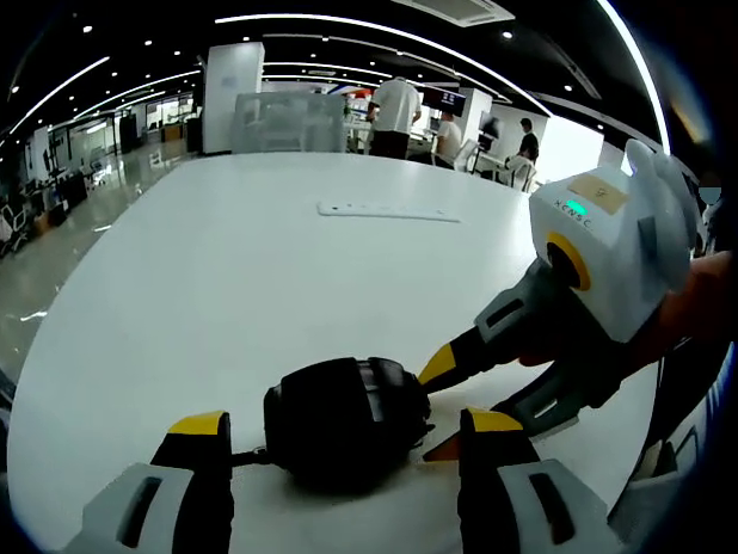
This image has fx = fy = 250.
1. Find out if the tape measure @ (348, 442) is farther than 20 centimetres from the camera
Yes or no?
No.
2. Is the surface at (411, 105) further back in the scene than the surface at (490, 127)? Yes or no?
No.
3. Need to know the nearer one: the surface at (262, 455) or the surface at (434, 133).
The surface at (262, 455).
4. Find which of the surface at (195, 110) and the surface at (313, 180) lies farther from the camera.
The surface at (195, 110).
5. Estimate the distance between the camera and the surface at (441, 159). No need to be exact. Say it as you would aloud.
Three hundred forty-one centimetres.
